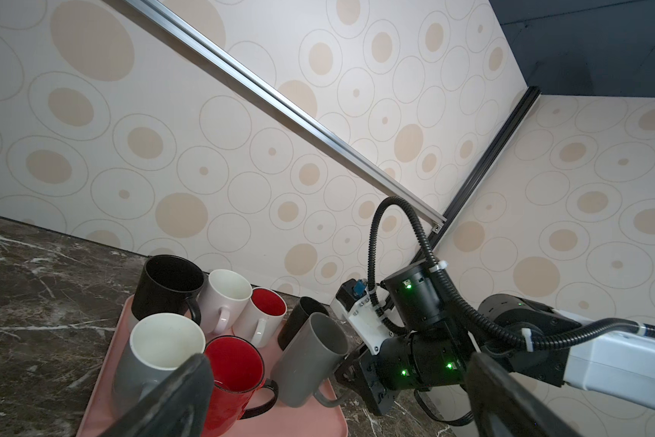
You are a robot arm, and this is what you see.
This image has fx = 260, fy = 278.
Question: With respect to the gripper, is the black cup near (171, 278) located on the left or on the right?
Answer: left

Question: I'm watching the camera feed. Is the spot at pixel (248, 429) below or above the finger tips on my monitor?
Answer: below

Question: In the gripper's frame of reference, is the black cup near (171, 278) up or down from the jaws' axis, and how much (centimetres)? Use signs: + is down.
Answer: 18.5

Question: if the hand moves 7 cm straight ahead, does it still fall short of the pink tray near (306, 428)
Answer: yes

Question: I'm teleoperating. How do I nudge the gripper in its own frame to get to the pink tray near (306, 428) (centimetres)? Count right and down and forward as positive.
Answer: [-5.2, 39.1, 17.5]

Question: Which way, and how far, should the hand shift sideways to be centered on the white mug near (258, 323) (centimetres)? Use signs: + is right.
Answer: -14.6

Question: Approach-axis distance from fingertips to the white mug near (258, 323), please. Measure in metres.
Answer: 0.282

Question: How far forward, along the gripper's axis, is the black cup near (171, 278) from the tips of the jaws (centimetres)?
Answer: 28.4

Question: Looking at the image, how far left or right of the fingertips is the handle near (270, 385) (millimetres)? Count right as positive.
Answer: -98

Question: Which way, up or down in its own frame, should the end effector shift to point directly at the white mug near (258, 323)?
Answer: down

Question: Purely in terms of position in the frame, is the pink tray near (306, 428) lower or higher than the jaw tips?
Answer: lower

